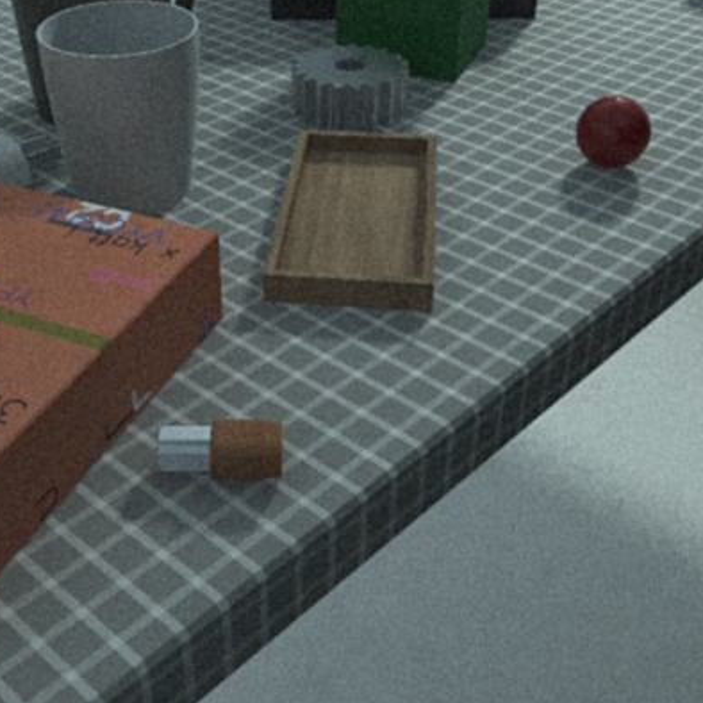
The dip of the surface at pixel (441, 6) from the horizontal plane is 90°.
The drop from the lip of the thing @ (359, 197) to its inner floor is 0.3 inches.
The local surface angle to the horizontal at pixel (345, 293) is 90°.
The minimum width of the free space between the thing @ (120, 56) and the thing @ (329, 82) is 2.6 inches.
